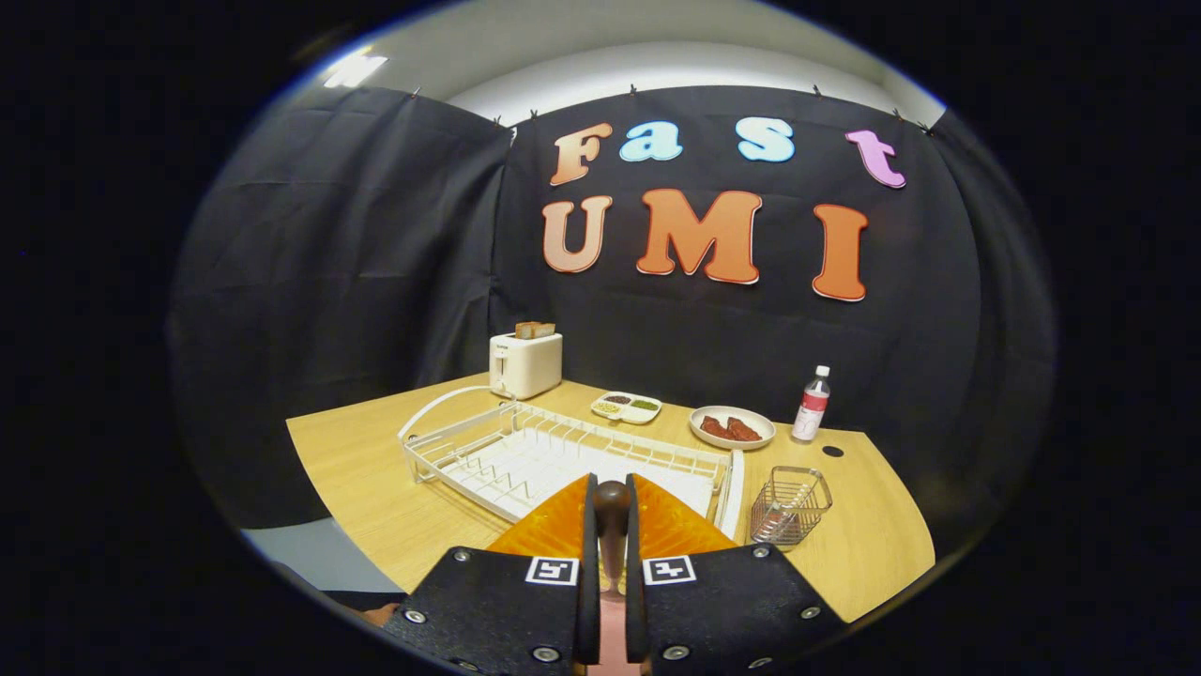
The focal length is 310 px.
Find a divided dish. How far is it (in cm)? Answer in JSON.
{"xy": [626, 407], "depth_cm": 68.7}
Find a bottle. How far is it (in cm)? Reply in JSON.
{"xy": [813, 404], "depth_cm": 52.8}
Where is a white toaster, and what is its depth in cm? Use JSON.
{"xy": [525, 364], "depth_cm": 65.8}
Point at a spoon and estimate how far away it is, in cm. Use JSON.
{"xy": [612, 514], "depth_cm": 10.6}
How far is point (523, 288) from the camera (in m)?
1.05
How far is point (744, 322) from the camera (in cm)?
73.1
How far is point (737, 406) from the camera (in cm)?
76.1
